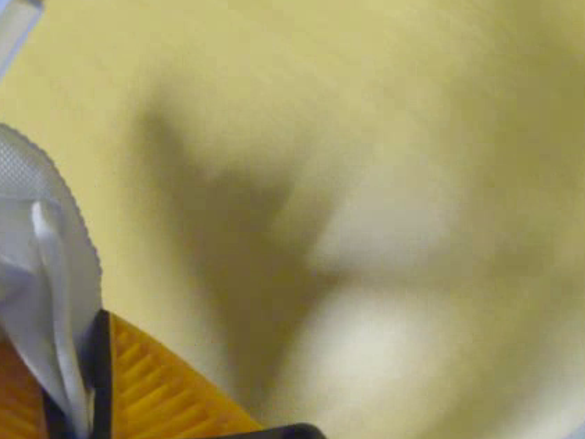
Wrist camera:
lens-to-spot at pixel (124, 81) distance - 249mm
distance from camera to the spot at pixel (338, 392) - 208mm
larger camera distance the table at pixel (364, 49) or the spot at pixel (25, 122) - the spot at pixel (25, 122)
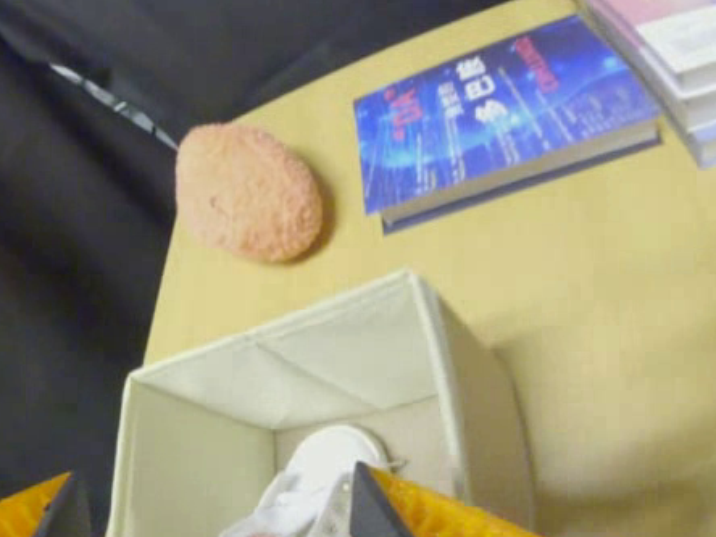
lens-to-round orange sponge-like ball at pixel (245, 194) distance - 461mm
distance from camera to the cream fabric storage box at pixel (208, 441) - 313mm
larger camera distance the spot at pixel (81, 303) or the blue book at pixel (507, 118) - the spot at pixel (81, 303)
